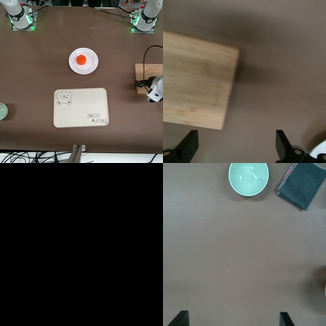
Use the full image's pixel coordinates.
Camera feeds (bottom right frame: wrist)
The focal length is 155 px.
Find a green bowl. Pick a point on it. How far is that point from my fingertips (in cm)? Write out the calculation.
Where the fingertips would meet: at (235, 315), depth ~ 16.4 cm
Green bowl: at (248, 177), depth ~ 50.2 cm
Ahead = object depth - fingertip depth = 50.2 - 16.4 = 33.8 cm
Right of the fingertips ~ 2.0 cm
Down from the fingertips ~ -32.7 cm
Total distance = sqrt(ahead**2 + right**2 + down**2) = sqrt(33.8**2 + 2.0**2 + (-32.7)**2) = 47.1 cm
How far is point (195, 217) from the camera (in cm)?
53.8
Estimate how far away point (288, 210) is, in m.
0.53
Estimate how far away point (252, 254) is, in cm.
56.4
